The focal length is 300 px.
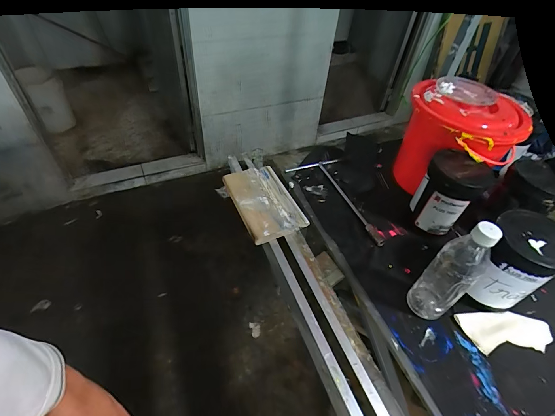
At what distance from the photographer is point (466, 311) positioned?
0.502m

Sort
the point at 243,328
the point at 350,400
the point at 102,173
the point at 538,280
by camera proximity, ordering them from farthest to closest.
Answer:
the point at 102,173 → the point at 243,328 → the point at 538,280 → the point at 350,400

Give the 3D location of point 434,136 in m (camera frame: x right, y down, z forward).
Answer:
(0.296, -0.135, 0.567)

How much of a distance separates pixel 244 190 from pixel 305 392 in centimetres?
85.2

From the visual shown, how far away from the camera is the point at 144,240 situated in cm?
155.2

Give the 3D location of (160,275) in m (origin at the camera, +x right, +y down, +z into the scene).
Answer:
(-0.552, 0.316, 1.408)

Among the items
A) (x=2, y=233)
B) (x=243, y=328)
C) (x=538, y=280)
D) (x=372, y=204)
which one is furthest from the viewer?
(x=2, y=233)

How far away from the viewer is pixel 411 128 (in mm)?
638

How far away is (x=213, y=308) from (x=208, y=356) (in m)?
0.200

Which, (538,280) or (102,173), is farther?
(102,173)

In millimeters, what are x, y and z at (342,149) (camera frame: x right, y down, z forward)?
(174, -156, 802)

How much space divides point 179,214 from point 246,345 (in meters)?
0.772

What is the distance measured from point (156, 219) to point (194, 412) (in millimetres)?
940

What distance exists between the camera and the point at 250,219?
570mm

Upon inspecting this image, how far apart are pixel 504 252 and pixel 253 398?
3.235 feet

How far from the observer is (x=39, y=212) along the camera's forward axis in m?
1.512

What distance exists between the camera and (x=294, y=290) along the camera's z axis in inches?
19.76

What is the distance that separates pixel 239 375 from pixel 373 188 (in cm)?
86.2

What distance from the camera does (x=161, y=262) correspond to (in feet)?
4.784

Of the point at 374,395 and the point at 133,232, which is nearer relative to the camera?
the point at 374,395

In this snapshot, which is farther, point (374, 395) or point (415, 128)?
point (415, 128)

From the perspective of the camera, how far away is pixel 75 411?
0.293 meters

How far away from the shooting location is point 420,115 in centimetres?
58.6
